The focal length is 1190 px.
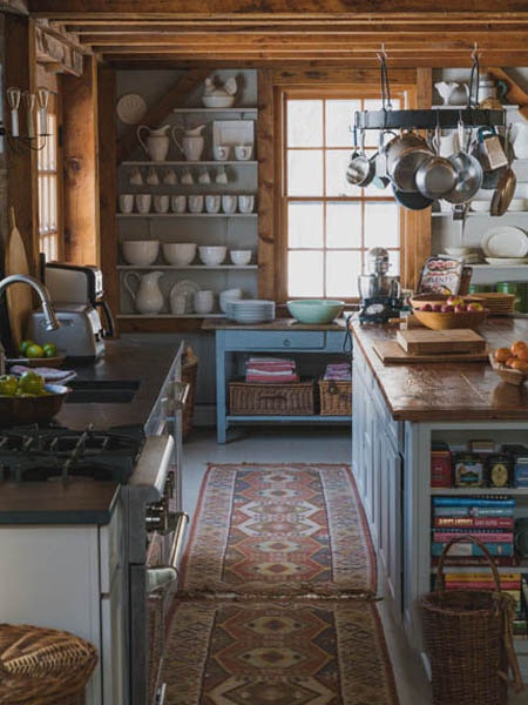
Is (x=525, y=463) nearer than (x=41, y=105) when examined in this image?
Yes

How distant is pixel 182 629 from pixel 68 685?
7.41 feet

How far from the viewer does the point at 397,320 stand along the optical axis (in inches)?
271

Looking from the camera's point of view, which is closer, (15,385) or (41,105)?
(15,385)

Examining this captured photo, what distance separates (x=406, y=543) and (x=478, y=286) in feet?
14.6

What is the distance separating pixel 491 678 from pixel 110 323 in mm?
2449

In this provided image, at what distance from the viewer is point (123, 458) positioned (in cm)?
306

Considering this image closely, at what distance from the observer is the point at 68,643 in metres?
2.64

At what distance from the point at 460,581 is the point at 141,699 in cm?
139

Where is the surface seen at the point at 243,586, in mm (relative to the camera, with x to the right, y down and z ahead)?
(-89, 1020, 5195)

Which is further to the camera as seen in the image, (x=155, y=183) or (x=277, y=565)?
(x=155, y=183)

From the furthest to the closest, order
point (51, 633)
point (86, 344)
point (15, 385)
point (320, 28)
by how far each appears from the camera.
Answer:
point (320, 28)
point (86, 344)
point (15, 385)
point (51, 633)

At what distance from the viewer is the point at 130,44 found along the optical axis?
6.98 m

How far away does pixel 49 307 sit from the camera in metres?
3.84

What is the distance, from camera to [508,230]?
28.0ft

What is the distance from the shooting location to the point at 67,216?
7.54 meters

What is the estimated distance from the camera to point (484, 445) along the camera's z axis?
4141mm

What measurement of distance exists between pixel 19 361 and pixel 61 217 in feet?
8.85

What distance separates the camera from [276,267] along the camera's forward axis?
8.63 m

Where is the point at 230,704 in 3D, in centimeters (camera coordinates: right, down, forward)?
(-11, 119, 402)

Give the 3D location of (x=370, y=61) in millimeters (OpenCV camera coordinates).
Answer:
(730, -1997, 8203)

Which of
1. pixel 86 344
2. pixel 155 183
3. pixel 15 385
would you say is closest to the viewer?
pixel 15 385

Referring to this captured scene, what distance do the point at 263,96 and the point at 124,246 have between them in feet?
4.71
